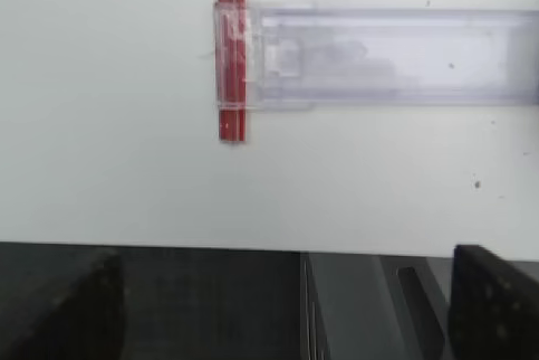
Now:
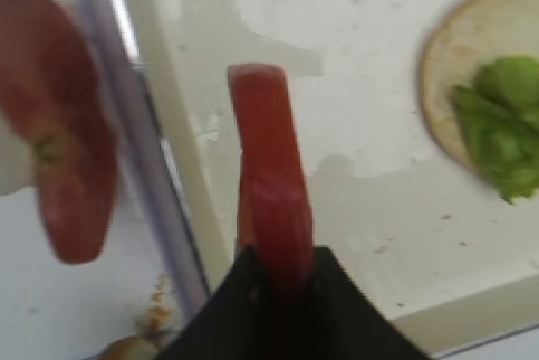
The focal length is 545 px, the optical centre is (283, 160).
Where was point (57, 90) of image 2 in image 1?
out of view
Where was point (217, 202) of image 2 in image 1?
out of view
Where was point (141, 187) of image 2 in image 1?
out of view
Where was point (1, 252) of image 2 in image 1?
out of view
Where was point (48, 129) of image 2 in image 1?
out of view
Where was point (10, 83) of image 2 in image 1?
out of view
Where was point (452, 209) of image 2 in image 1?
out of view
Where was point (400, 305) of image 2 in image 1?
out of view
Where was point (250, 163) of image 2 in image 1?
moved
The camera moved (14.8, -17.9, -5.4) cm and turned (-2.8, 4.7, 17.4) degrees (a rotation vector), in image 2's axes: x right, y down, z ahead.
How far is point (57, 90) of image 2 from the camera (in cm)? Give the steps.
Match in image 1: out of view, so can't triangulate
Estimated depth ≈ 17.5 cm
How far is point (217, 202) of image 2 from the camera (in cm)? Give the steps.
Match in image 1: out of view, so can't triangulate
Estimated depth ≈ 23.9 cm
